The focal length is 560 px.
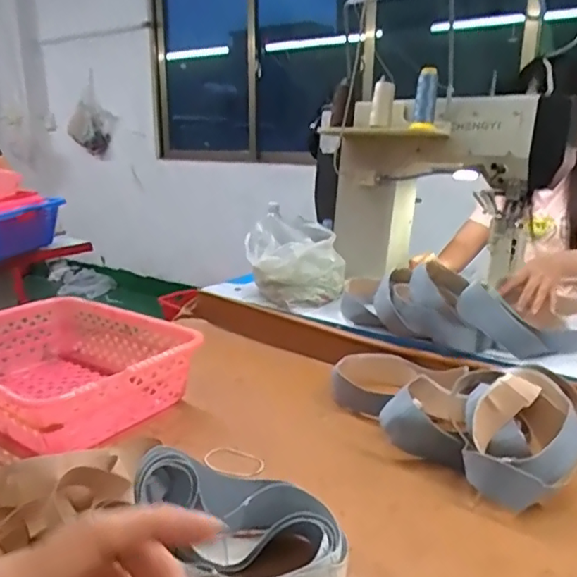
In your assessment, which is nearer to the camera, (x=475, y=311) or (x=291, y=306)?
(x=475, y=311)

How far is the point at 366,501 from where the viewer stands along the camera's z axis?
0.691 meters

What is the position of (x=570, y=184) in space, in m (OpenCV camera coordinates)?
(0.663, -0.243, 1.333)

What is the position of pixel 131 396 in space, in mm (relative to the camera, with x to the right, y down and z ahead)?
(-237, 163, 836)

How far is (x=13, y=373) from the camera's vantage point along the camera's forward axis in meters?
1.009

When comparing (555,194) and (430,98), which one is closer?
(430,98)

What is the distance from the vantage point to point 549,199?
1.363m

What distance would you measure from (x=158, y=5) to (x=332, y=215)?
170.8 centimetres

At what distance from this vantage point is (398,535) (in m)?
0.633

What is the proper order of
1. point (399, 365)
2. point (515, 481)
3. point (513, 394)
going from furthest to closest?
point (399, 365) > point (513, 394) > point (515, 481)

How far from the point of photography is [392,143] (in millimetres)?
1210

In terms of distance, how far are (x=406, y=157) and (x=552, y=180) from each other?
29.5 cm

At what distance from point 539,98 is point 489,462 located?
71.8 cm

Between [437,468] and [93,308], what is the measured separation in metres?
0.701

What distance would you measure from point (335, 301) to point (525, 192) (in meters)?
0.444

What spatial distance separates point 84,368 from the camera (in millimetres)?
1069

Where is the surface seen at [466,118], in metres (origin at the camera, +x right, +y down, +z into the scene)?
(0.361, -0.345, 1.148)

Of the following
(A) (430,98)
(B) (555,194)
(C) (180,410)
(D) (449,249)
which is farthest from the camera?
(D) (449,249)

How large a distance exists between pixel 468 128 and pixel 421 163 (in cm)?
12.3

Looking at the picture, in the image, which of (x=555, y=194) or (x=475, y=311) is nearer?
(x=475, y=311)

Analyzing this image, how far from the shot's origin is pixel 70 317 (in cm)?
110.1

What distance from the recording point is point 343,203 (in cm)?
134.8

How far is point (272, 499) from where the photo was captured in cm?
61.3
